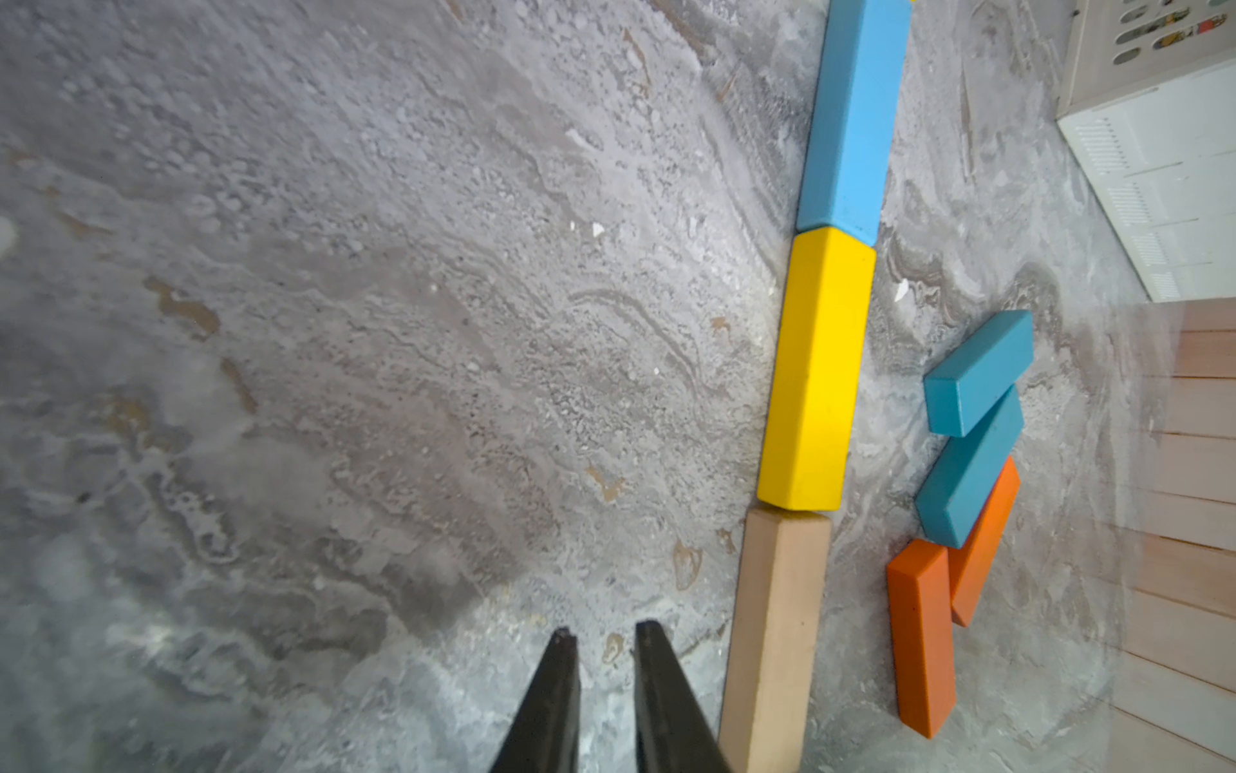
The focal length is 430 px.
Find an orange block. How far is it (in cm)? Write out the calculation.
Pixel: (920, 567)
Edge pixels: (892, 640), (952, 636)
Size in the image = √((952 - 892)² + (640 - 636)²) = 60 px
Physical size ≈ 3.0 cm
Depth = focal length · physical size / size in the image = 430 · 3.0 / 60 = 21.5 cm
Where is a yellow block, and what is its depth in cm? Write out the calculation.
Pixel: (830, 259)
Edge pixels: (775, 363), (858, 375)
Size in the image = √((858 - 775)² + (375 - 363)²) = 84 px
Physical size ≈ 3.0 cm
Depth = focal length · physical size / size in the image = 430 · 3.0 / 84 = 15.4 cm
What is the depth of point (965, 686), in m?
0.264
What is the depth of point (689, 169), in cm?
13.0
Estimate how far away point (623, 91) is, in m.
0.117
